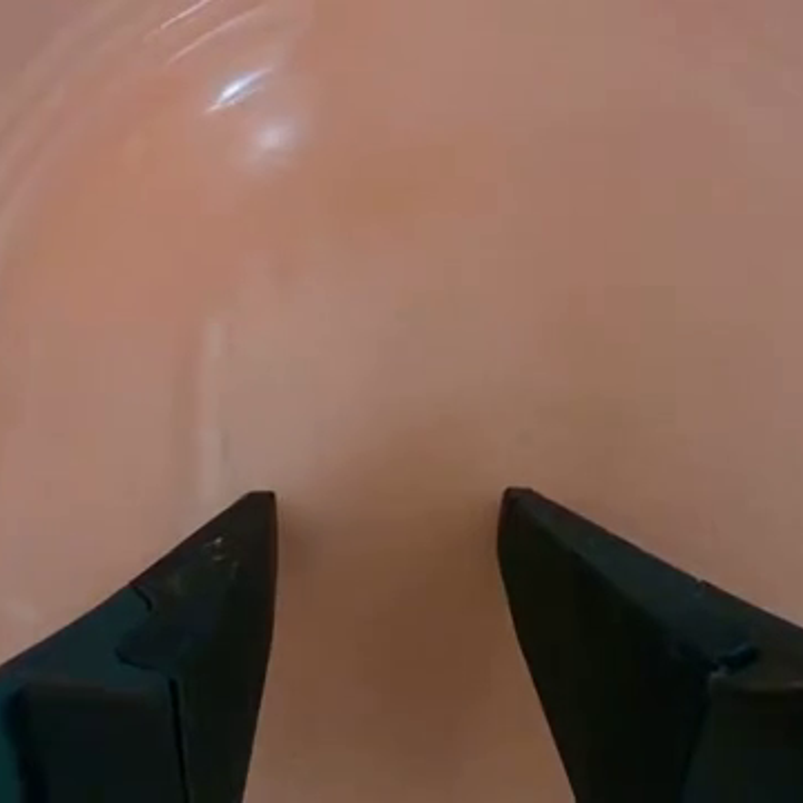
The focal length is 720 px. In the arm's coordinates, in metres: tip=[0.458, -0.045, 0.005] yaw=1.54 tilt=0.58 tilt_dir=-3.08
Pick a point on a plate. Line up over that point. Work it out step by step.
Plate: at (364, 266)
Spot straight below the gripper: (391, 534)
Error right in the image: about -0.004 m
Error up in the image: about 0.041 m
Image right, in the arm's axes = (cos(yaw), sin(yaw)) = (cos(1.54), sin(1.54)) = (0.031, 1.000)
Image up, in the arm's axes = (-sin(yaw), cos(yaw)) = (-1.000, 0.031)
Move = error right * image right + error up * image up = -0.004 * (0.031, 1.000) + 0.041 * (-1.000, 0.031) = (-0.041, -0.003) m
Target = tip + move = (0.458, -0.045) + (-0.041, -0.003) = (0.417, -0.048) m
Distance to move = sqrt((-0.041)^2 + (-0.003)^2) = 0.041 m
Lined up already (within 0.02 m)? 0.041 >= 0.02, so no
